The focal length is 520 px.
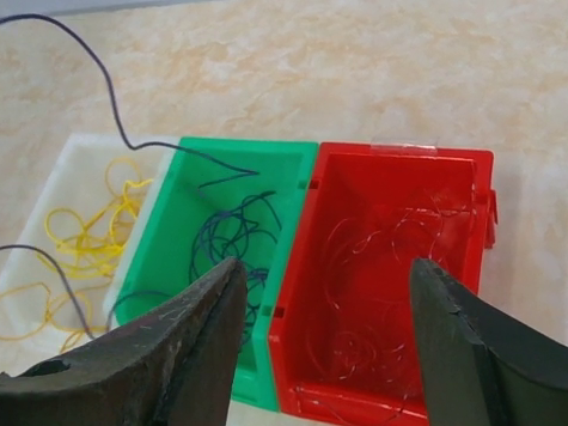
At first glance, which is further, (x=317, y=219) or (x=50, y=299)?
(x=50, y=299)

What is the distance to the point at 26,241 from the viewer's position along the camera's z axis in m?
0.441

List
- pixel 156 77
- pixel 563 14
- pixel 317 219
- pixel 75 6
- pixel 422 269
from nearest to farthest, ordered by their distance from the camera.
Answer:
pixel 422 269 → pixel 317 219 → pixel 563 14 → pixel 156 77 → pixel 75 6

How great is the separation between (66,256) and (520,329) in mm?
438

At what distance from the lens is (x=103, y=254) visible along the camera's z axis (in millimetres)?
481

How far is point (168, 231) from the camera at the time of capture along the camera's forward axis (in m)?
0.405

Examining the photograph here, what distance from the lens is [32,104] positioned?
0.657 metres

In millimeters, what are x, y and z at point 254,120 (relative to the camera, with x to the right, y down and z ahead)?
(-28, -90, 508)

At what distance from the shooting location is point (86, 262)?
0.474 m

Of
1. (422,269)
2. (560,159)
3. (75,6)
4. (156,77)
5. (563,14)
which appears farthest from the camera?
(75,6)

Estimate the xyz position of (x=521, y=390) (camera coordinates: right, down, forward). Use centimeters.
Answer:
(2.9, 2.2, 6.0)

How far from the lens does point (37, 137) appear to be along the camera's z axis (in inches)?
24.60

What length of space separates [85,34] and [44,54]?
0.202 feet

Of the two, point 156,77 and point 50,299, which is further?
point 156,77

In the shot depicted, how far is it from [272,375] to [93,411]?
0.288 metres

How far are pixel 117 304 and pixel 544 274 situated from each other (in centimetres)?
29.9

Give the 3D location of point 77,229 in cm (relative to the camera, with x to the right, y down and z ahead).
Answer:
(-17.8, 1.4, 47.3)

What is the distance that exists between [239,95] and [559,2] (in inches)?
12.36

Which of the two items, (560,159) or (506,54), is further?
(506,54)

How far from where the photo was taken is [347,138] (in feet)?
1.496

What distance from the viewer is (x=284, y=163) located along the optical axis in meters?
0.387

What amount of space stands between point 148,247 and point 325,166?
14.1 cm

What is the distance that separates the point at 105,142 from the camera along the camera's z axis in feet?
1.505
